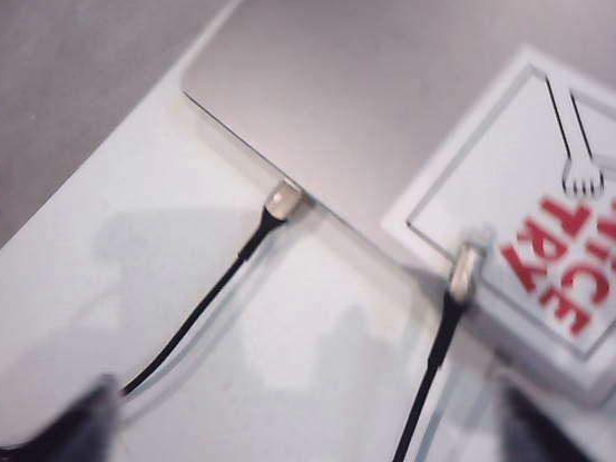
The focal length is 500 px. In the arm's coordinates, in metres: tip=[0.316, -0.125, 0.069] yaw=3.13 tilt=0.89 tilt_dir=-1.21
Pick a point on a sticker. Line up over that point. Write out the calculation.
Sticker: pixel (576, 178)
Going straight down, the gripper lands at: (434, 379)
Offset right in the picture ≈ 0.053 m
Offset up in the picture ≈ 0.069 m
Picture right, in the arm's axes = (cos(yaw), sin(yaw)) = (cos(3.13), sin(3.13)) = (-1.000, 0.012)
Picture up, in the arm's axes = (-sin(yaw), cos(yaw)) = (-0.012, -1.000)
Move = offset right × picture right + offset up × picture up = 0.053 × (-1.000, 0.012) + 0.069 × (-0.012, -1.000) = (-0.054, -0.068) m
New position = tip + move = (0.316, -0.125) + (-0.054, -0.068) = (0.262, -0.193) m
Distance to move = √((-0.054)² + (-0.068)²) = 0.087 m
Lined up already (within 0.02 m)? 0.087 ≥ 0.02, so no
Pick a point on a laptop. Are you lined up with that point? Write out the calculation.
Laptop: pixel (447, 82)
Going straight down, the gripper lands at: (434, 379)
Offset right in the picture ≈ 0.011 m
Offset up in the picture ≈ 0.113 m
Picture right, in the arm's axes = (cos(yaw), sin(yaw)) = (cos(3.13), sin(3.13)) = (-1.000, 0.012)
Picture up, in the arm's axes = (-sin(yaw), cos(yaw)) = (-0.012, -1.000)
Move = offset right × picture right + offset up × picture up = 0.011 × (-1.000, 0.012) + 0.113 × (-0.012, -1.000) = (-0.012, -0.113) m
New position = tip + move = (0.316, -0.125) + (-0.012, -0.113) = (0.304, -0.238) m
Distance to move = √((-0.012)² + (-0.113)²) = 0.114 m
Lined up (within 0.02 m)? 0.114 ≥ 0.02, so no
